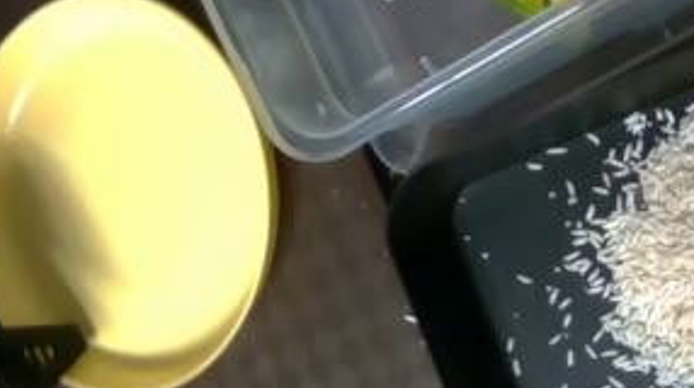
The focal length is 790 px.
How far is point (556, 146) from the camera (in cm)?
29.8
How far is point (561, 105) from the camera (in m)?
0.291
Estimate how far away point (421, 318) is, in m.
0.312
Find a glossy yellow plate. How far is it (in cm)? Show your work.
Pixel: (117, 195)
Edges: (29, 15), (197, 371)
Apparent span = sqrt((197 - 29)**2 + (371 - 15)**2) = 394 px
True span ~ 18.8 cm
Distance = focal length * true span / apparent span = 790 * 18.8 / 394 = 37.7 cm
